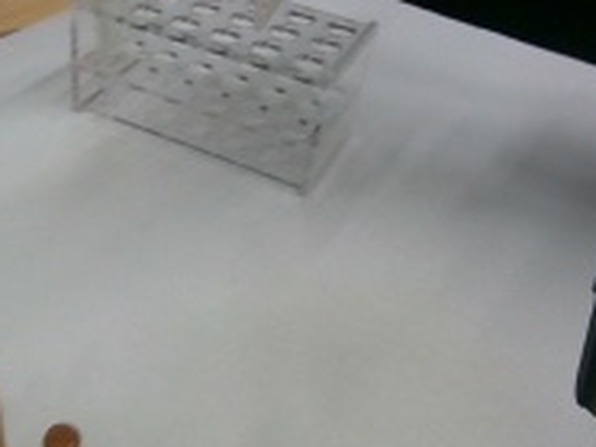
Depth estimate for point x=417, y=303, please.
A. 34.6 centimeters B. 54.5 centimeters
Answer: A
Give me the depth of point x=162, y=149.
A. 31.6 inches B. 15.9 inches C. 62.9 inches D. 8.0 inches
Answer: B
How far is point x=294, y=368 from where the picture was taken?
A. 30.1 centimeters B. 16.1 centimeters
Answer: A
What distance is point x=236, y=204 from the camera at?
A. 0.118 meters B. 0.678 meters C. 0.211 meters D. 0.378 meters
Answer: D
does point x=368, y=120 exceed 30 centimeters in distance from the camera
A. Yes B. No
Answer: A
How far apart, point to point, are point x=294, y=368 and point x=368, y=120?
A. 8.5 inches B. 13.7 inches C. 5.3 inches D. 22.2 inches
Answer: A
